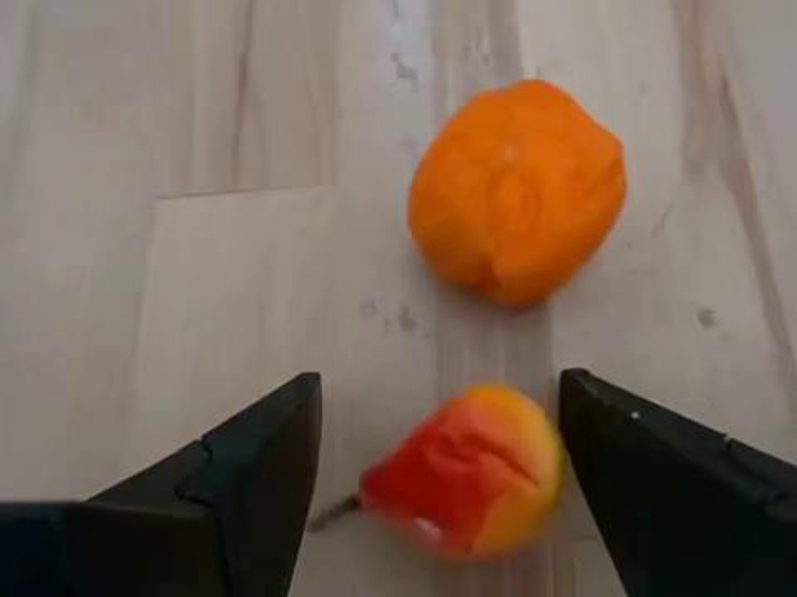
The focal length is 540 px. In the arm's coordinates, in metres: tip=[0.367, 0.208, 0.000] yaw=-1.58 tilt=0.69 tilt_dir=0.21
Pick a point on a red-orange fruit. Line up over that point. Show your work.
Red-orange fruit: pixel (465, 470)
Going straight down, the gripper lands at: (439, 392)
Gap right in the image ≈ 0.005 m
Gap up in the image ≈ -0.015 m
Image right, in the arm's axes = (cos(yaw), sin(yaw)) = (cos(-1.58), sin(-1.58)) = (-0.009, -1.000)
Image up, in the arm's axes = (-sin(yaw), cos(yaw)) = (1.000, -0.009)
Move = gap right · image right + gap up · image up = 0.005 · (-0.009, -1.000) + (-0.015) · (1.000, -0.009) = (-0.015, -0.005) m
Goal = tip + move = (0.367, 0.208) + (-0.015, -0.005) = (0.352, 0.203) m
Distance to move = √((-0.015)² + (-0.005)²) = 0.016 m
Lined up already (within 0.02 m)? 0.016 < 0.02, so yes
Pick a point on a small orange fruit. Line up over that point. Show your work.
Small orange fruit: pixel (518, 188)
Going straight down, the gripper lands at: (439, 392)
Gap right in the image ≈ 0.017 m
Gap up in the image ≈ 0.031 m
Image right, in the arm's axes = (cos(yaw), sin(yaw)) = (cos(-1.58), sin(-1.58)) = (-0.009, -1.000)
Image up, in the arm's axes = (-sin(yaw), cos(yaw)) = (1.000, -0.009)
Move = gap right · image right + gap up · image up = 0.017 · (-0.009, -1.000) + 0.031 · (1.000, -0.009) = (0.031, -0.017) m
Goal = tip + move = (0.367, 0.208) + (0.031, -0.017) = (0.398, 0.191) m
Distance to move = √(0.031² + (-0.017)²) = 0.035 m
Lined up already (within 0.02 m)? 0.035 ≥ 0.02, so no
